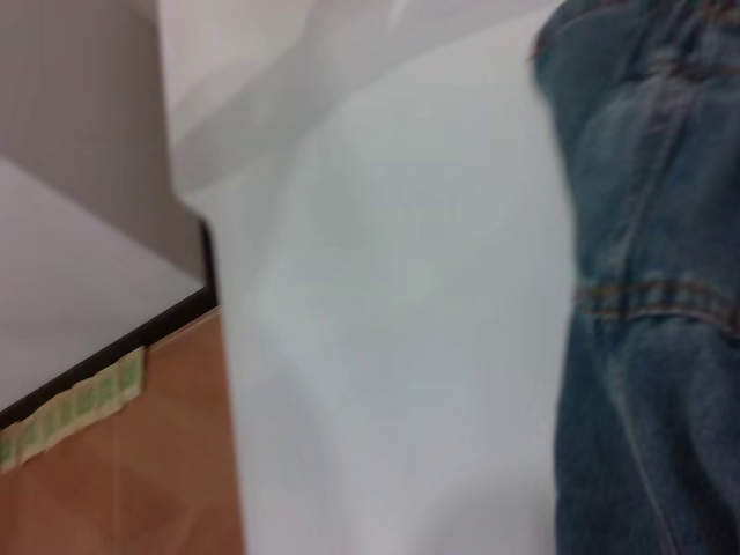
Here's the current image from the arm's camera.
> i need the depth for pixel x=457, y=88
Roughly is fine.
33 cm
> At what distance from the camera does pixel x=487, y=229 appear? Roughly is fine.
29 cm
> Give me the direct distance from pixel x=457, y=88 to pixel x=552, y=317. Roughly is fine.
13 cm
> Do you think pixel x=480, y=274 or pixel x=542, y=434 is closer to the camera?
pixel x=542, y=434
